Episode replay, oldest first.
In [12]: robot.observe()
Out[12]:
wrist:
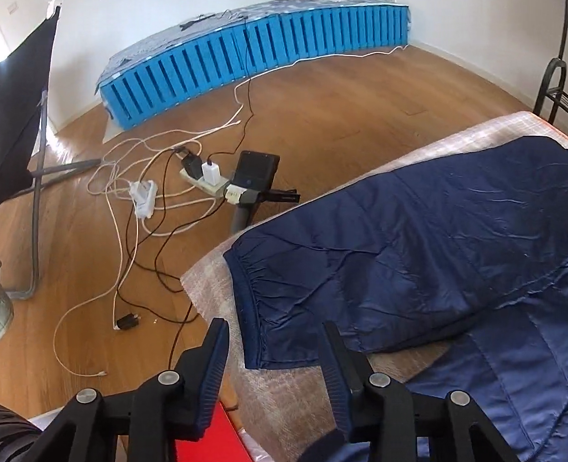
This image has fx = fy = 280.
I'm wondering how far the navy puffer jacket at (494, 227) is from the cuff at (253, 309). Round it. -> about 22 centimeters
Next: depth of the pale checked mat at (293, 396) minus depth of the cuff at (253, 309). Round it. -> about -4 centimeters
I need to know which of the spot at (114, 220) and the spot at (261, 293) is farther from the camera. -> the spot at (114, 220)
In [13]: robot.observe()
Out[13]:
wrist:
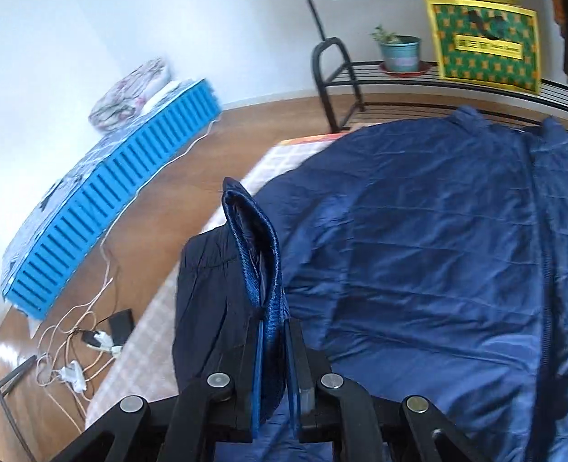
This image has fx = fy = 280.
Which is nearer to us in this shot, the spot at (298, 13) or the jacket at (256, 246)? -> the jacket at (256, 246)
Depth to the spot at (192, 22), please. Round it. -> about 135 centimeters
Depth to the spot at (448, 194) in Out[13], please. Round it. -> about 27 centimeters
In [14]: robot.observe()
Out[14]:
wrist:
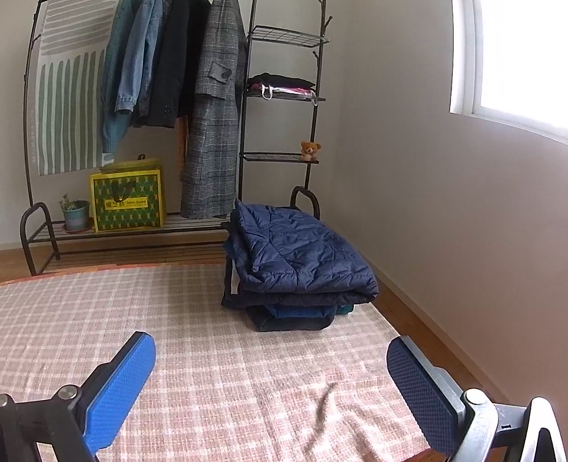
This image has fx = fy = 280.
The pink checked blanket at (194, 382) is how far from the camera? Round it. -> about 40 centimeters
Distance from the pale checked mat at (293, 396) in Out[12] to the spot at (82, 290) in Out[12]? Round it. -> about 73 centimeters
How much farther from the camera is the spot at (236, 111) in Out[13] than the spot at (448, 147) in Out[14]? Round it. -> 80 centimeters
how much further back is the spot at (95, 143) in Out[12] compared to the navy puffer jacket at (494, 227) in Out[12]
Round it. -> about 99 centimeters
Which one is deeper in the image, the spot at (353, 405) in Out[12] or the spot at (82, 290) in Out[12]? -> the spot at (82, 290) in Out[12]
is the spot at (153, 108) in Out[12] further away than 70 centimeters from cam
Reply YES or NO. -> YES
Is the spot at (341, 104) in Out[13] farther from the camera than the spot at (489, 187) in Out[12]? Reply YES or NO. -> YES
